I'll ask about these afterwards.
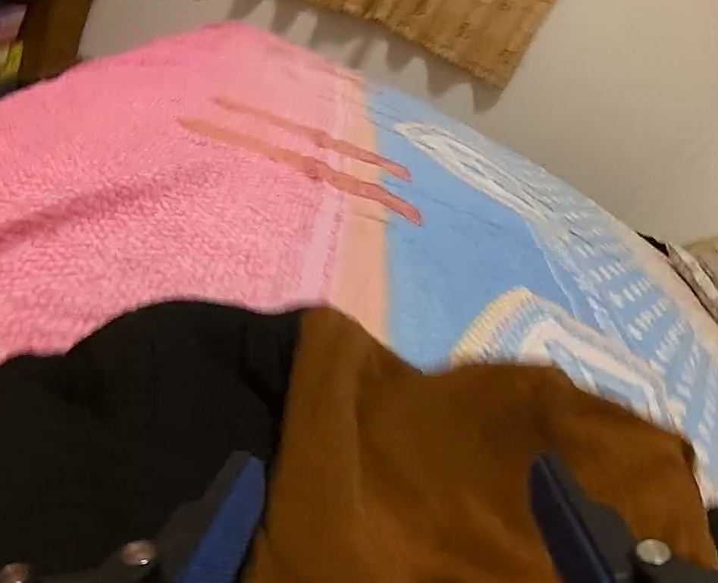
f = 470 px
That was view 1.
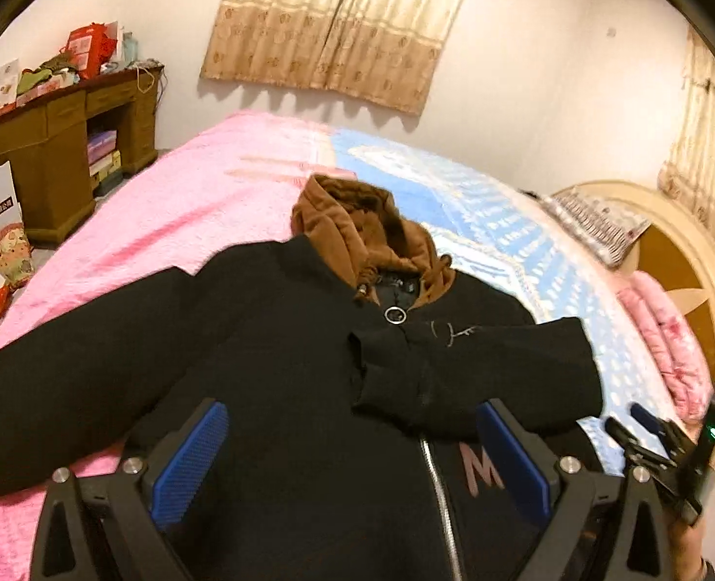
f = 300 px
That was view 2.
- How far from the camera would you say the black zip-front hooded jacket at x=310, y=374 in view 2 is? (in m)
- Around 0.219 metres.
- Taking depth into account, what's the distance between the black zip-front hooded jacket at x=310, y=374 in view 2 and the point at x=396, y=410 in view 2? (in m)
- They're about 0.072 metres apart.
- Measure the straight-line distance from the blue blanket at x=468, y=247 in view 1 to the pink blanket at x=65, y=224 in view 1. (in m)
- The distance is about 0.373 metres.
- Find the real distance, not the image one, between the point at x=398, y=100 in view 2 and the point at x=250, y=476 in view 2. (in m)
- Around 1.990 metres, point to point.
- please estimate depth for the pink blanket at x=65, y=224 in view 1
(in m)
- That's 0.224 metres.
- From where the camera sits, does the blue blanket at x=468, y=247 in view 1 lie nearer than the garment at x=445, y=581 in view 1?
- no
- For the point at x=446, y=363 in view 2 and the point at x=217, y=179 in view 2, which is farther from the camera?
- The point at x=217, y=179 in view 2 is the more distant one.
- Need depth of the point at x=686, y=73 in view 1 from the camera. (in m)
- 1.584 metres from the camera.
